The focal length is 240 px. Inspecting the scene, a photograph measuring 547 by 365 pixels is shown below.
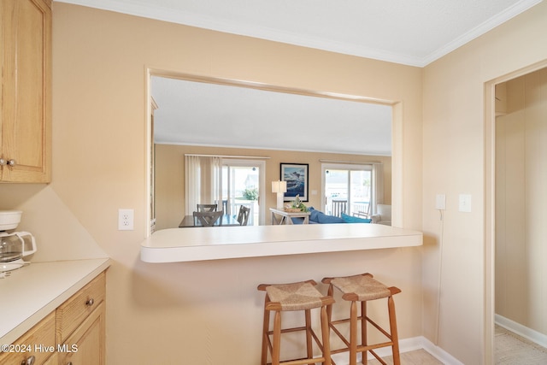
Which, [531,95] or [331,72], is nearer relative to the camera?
[331,72]

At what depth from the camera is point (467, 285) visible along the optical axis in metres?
1.66

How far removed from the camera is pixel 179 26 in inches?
57.8

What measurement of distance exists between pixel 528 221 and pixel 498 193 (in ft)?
1.07

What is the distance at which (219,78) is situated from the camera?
1.54 m

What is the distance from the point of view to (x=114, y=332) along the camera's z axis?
4.51ft

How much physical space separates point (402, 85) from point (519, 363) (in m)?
2.26

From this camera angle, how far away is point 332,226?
75.6 inches

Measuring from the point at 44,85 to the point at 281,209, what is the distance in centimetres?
464

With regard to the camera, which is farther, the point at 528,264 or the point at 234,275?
the point at 528,264

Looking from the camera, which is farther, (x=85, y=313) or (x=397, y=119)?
(x=397, y=119)

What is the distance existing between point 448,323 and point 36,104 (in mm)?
2876

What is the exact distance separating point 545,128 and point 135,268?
3.25 meters

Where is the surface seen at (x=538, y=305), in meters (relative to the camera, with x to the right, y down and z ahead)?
(2.22, 1.03, 2.03)

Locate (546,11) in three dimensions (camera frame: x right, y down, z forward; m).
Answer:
(1.45, -0.91, 1.29)

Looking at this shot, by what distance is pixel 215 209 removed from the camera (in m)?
5.11

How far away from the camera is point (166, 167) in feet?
18.5

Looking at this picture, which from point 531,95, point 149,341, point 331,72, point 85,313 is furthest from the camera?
point 531,95

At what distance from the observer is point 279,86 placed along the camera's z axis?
165 cm

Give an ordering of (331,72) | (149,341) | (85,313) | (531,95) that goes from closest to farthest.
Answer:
(85,313)
(149,341)
(331,72)
(531,95)

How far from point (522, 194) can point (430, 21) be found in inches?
70.5

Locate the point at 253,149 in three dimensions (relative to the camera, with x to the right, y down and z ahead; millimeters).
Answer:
(-513, -851, 6199)

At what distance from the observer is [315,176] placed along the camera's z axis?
6688mm
